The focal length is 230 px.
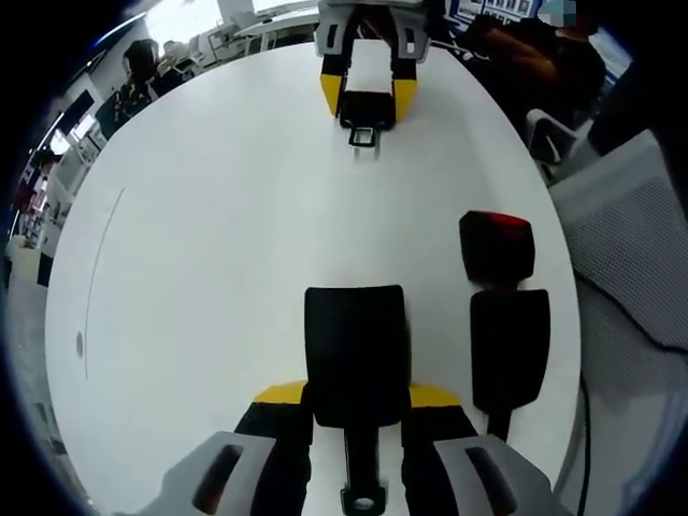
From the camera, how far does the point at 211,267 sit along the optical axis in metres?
0.152

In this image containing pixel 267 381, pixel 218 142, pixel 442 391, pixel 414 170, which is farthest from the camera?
pixel 218 142

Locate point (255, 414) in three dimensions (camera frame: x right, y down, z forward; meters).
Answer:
(-0.037, 0.052, 0.068)

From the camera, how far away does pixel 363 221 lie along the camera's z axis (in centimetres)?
16.0

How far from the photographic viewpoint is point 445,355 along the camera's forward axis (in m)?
0.133

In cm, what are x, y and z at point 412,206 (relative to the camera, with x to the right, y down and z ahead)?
(4.3, -5.1, 16.3)

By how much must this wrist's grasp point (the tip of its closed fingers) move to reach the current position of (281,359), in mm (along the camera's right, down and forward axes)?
(-50, -5, 18)

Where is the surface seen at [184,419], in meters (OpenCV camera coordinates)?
(-0.137, 0.116, 0.116)

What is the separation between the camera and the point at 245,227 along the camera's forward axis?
0.527ft

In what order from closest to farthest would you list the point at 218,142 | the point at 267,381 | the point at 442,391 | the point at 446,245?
the point at 442,391
the point at 267,381
the point at 446,245
the point at 218,142

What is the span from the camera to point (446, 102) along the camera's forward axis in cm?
21.2

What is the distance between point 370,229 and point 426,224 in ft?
0.137

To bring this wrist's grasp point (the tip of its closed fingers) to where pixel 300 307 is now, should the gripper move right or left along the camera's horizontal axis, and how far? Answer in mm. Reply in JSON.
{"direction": "left", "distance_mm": 38}

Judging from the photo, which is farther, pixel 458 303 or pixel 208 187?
pixel 208 187

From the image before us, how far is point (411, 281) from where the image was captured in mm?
147

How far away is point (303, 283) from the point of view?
0.148m

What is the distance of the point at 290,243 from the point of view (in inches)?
6.13

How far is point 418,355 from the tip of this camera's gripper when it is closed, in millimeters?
42

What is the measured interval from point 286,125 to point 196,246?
6.02 inches

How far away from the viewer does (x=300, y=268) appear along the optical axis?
0.494 ft

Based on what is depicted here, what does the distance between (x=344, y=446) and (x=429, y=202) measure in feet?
0.607

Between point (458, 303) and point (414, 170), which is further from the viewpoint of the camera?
point (414, 170)

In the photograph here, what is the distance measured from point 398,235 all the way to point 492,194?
0.104 metres

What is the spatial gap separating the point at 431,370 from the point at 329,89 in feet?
0.797

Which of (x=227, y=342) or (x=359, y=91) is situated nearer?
(x=227, y=342)

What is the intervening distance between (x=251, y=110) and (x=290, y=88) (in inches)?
2.51

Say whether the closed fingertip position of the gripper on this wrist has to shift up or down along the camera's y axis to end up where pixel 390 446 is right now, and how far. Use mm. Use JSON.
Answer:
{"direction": "down", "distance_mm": 53}
